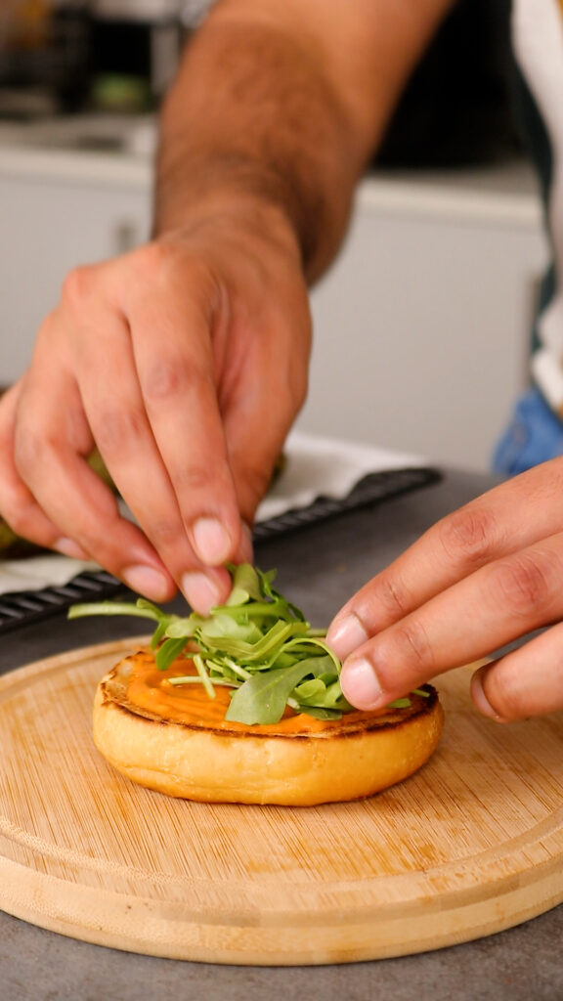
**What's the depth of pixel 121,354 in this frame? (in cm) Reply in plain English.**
Depth: 67.8 centimetres.

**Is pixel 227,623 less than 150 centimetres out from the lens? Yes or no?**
Yes

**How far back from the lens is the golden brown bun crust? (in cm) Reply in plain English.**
About 58.0 centimetres.

